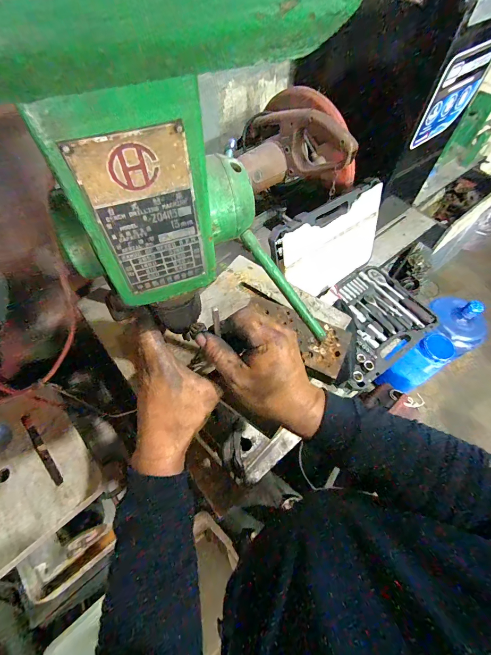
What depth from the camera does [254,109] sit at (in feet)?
3.188

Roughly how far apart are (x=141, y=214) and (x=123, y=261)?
0.039m

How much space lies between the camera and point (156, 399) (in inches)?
11.79

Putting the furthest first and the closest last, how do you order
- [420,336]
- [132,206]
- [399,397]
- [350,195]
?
[399,397], [420,336], [350,195], [132,206]

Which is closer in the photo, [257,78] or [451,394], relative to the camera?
[257,78]

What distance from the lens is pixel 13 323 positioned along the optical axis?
0.779 m

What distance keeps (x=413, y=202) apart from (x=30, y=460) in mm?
1441

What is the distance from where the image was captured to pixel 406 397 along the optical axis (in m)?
1.281

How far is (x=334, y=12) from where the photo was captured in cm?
9.7

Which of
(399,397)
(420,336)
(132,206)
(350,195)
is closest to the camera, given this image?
(132,206)

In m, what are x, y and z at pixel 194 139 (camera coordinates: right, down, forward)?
(-0.028, -0.102, 0.164)

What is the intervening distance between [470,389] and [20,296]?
188.8 centimetres

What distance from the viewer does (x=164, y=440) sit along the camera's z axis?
29.8cm

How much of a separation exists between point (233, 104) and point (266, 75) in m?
0.137

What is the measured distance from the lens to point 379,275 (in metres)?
0.982

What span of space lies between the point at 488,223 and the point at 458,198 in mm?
716

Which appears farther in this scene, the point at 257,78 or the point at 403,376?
the point at 403,376

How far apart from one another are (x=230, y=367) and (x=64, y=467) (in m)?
0.465

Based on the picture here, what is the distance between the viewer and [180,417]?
0.997 ft

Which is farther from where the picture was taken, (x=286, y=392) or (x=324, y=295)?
(x=324, y=295)

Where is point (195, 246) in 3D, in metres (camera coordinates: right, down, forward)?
(-0.036, -0.059, 0.221)

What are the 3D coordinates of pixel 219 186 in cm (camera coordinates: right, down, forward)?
(-2.1, -11.6, 24.9)

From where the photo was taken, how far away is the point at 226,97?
89.4cm
